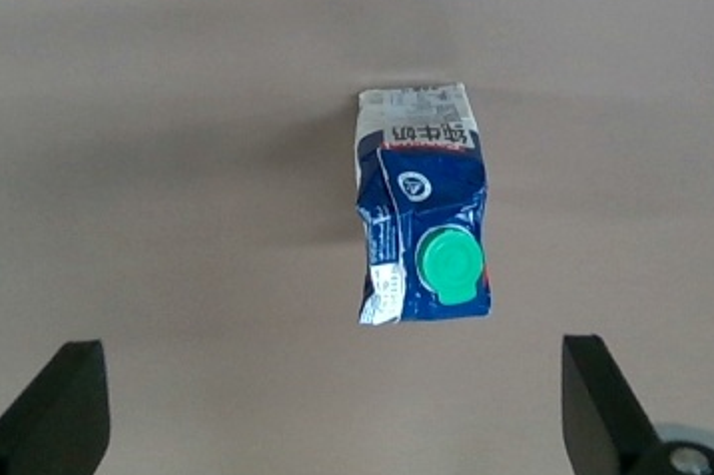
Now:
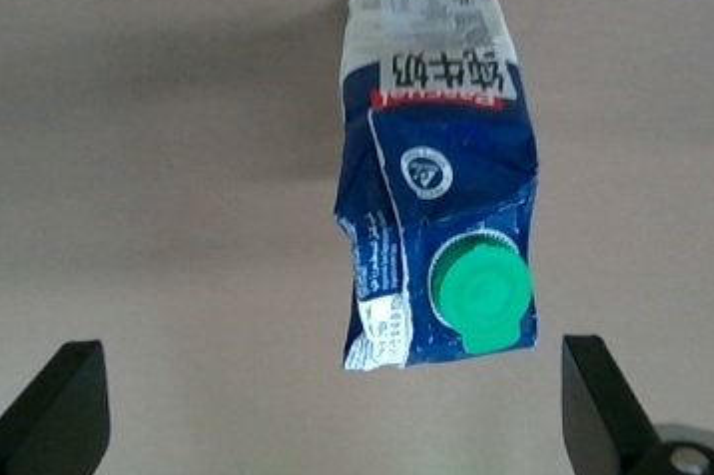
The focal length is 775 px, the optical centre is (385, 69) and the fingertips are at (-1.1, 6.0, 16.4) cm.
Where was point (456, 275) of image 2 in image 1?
[433, 249]
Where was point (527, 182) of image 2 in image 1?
[479, 191]
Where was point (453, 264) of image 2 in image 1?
[431, 242]
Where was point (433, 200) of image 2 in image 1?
[418, 202]
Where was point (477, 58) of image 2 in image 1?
[450, 127]
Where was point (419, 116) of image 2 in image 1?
[410, 154]
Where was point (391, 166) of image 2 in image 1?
[392, 180]
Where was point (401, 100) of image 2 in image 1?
[398, 146]
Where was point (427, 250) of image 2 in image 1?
[415, 234]
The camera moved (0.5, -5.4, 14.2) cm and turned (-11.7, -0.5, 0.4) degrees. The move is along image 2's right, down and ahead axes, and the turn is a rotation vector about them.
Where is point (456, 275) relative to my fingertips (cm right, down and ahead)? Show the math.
Same point in image 1: (433, 249)
Lens distortion: small
Without the rotation = (433, 249) rotated by (11.7, 0.5, -0.4) degrees = (439, 87)
Parallax in y = 87 - 275 = -188 px
Pixels from centre = 87 - 69 = 18 px
Depth = (focal length * move down - pixels from centre * move ahead) / parallax = (775 * (-5.4) - 18 * 14.2) / (-188) = (-4185 - 255.6) / (-188) = -4440.6 / (-188) = 23.6 cm
Right of the camera = (x - centre x) * depth / focal length = (456 - 385) * 23.6 / 775 = 2.2 cm
Down from the camera = (y - centre y) * depth / focal length = (275 - 69) * 23.6 / 775 = 6.3 cm
Offset = (right, down, depth) - fingertips = (2.2, 6.3, 23.6) - (-1.1, 6.0, 16.4) = (3.3, 0.3, 7.2) cm
Between the fingers? no
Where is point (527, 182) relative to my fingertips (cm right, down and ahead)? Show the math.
Same point in image 1: (479, 191)
Lens distortion: small
Without the rotation = (479, 191) rotated by (11.7, 0.5, -0.4) degrees = (485, 31)
Parallax in y = 31 - 182 = -151 px
Pixels from centre = 31 - 69 = -38 px
Depth = (focal length * move down - pixels from centre * move ahead) / parallax = (775 * (-5.4) - (-38) * 14.2) / (-151) = (-4185 - (-539.6)) / (-151) = -3645.4 / (-151) = 24.1 cm
Right of the camera = (x - centre x) * depth / focal length = (527 - 385) * 24.1 / 775 = 4.4 cm
Down from the camera = (y - centre y) * depth / focal length = (182 - 69) * 24.1 / 775 = 3.5 cm
Offset = (right, down, depth) - fingertips = (4.4, 3.5, 24.1) - (-1.1, 6.0, 16.4) = (5.5, -2.5, 7.7) cm
Between the fingers? no
